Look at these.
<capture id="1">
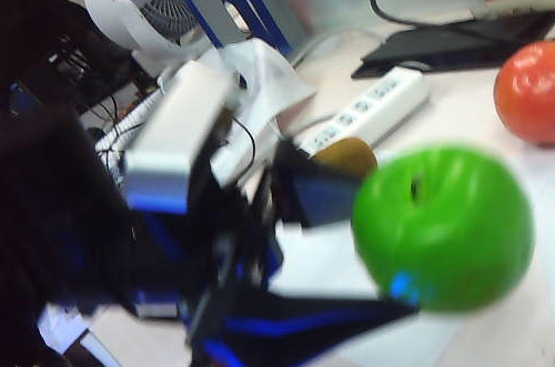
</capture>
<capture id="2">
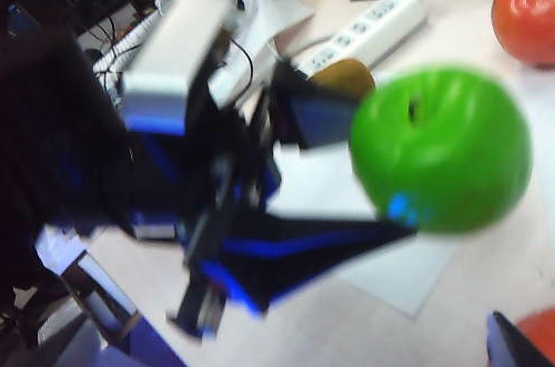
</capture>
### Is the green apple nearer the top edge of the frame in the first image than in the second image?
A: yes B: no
B

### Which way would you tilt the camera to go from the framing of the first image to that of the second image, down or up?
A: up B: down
B

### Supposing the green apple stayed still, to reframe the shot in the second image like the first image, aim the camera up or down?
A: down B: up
B

